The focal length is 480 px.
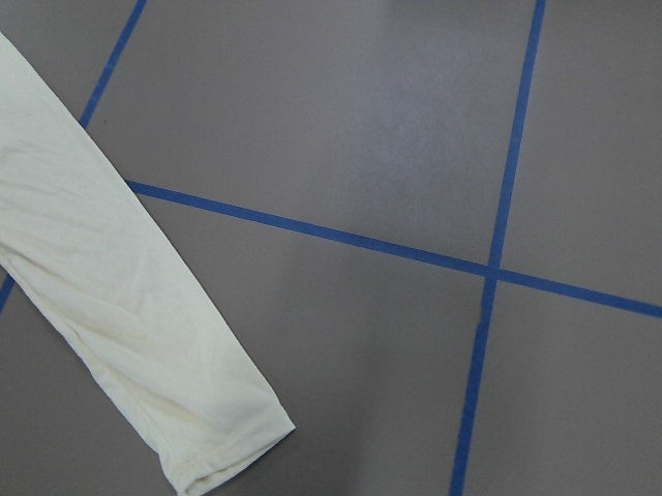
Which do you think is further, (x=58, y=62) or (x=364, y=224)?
(x=58, y=62)

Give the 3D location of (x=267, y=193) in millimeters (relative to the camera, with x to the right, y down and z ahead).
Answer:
(-58, -48, 431)

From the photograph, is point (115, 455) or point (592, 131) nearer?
point (115, 455)

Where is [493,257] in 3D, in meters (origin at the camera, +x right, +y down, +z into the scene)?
(0.138, 0.010, 0.408)

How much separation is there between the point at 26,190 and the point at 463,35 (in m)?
0.441

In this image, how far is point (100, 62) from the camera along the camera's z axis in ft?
1.561

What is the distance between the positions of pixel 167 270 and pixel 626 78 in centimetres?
46.1

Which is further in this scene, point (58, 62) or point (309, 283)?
point (58, 62)

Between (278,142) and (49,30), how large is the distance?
10.84 inches

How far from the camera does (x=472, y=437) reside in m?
0.368

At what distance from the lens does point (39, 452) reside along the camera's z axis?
0.374m

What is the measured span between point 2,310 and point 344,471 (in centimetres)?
31.7

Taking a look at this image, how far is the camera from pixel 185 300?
0.405m

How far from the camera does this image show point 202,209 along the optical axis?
42.8 cm

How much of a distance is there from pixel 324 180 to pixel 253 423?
8.40 inches

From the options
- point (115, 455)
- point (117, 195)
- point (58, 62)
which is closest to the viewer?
point (115, 455)

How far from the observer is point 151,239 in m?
0.421

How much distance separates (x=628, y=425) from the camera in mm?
367

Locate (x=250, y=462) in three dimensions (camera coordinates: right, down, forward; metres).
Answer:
(-0.062, 0.164, 0.363)

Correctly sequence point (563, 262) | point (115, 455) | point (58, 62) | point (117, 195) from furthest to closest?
point (58, 62)
point (117, 195)
point (563, 262)
point (115, 455)

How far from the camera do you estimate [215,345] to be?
39.2cm

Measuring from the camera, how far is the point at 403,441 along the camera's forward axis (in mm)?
369

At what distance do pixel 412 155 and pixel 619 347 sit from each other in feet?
0.768
